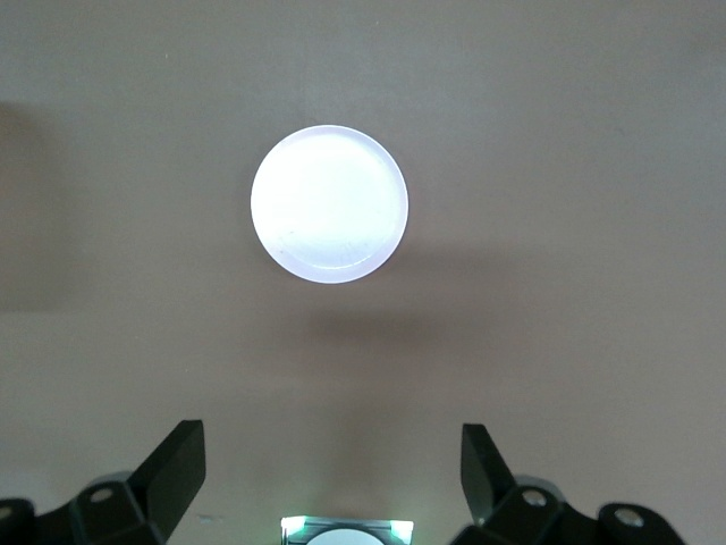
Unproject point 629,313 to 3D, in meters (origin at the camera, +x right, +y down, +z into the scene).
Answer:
(0.340, 0.051, 0.562)

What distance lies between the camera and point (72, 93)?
50.7 centimetres

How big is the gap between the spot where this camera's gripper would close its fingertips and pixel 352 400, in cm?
44.8

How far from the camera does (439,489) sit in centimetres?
63.2

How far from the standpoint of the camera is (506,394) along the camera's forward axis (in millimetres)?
592

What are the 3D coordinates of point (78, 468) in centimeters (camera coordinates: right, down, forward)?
(-41.8, 28.2, 63.3)

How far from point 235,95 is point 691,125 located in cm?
53.0

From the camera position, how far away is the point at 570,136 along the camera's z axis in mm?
510

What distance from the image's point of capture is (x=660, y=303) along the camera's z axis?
0.558 meters

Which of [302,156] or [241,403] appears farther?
[241,403]

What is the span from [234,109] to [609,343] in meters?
0.555

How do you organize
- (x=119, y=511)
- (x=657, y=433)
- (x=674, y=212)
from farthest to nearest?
(x=657, y=433)
(x=674, y=212)
(x=119, y=511)

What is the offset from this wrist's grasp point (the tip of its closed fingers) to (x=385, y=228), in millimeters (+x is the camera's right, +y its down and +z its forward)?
(34, -114, 366)

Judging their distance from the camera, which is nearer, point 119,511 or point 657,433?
point 119,511

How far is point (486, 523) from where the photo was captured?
9.6 centimetres

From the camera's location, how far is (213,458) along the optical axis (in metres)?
0.625

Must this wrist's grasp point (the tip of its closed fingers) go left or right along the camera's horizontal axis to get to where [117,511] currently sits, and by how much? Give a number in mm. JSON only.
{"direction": "left", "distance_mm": 47}

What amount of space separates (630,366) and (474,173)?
0.334 meters

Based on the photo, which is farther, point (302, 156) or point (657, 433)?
point (657, 433)

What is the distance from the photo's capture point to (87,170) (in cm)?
52.8

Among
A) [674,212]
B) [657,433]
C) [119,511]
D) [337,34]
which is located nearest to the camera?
[119,511]

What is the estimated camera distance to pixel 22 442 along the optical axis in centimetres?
62.3

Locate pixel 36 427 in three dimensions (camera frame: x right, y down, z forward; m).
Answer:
(-0.467, 0.217, 0.617)

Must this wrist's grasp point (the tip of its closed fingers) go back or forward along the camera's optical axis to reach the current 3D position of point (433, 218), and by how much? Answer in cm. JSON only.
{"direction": "forward", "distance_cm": 37.2}

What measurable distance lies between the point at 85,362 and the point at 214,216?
0.911ft

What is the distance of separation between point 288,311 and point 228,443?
21.9cm

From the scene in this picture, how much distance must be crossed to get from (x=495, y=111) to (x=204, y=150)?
34.4 centimetres
